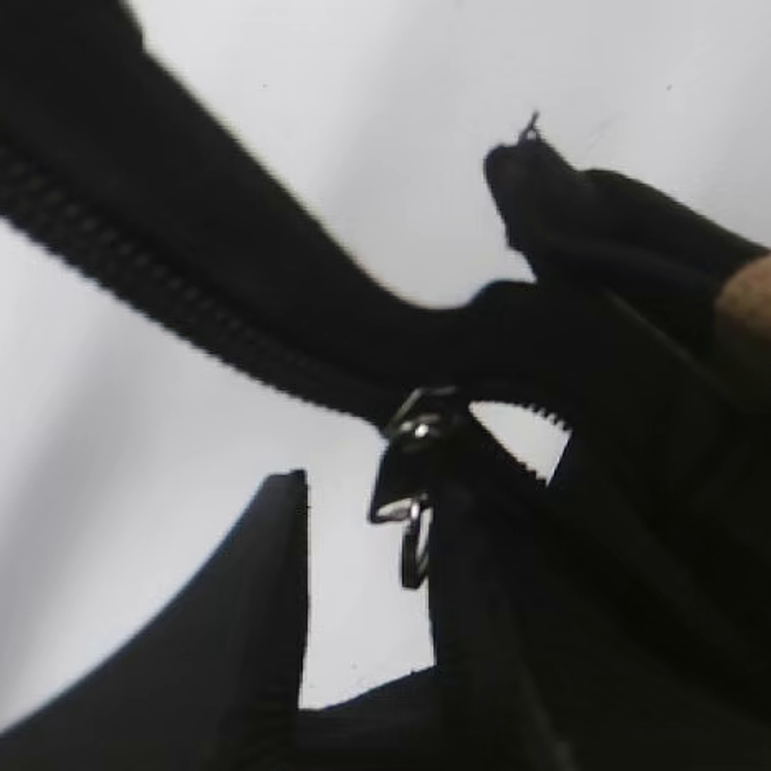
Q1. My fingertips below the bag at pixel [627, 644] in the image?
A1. No.

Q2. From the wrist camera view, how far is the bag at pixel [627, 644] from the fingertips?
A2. That's about 2.0 in.

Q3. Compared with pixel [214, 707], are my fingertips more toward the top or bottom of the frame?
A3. The fingertips are nearer the top of the frame than pixel [214, 707].

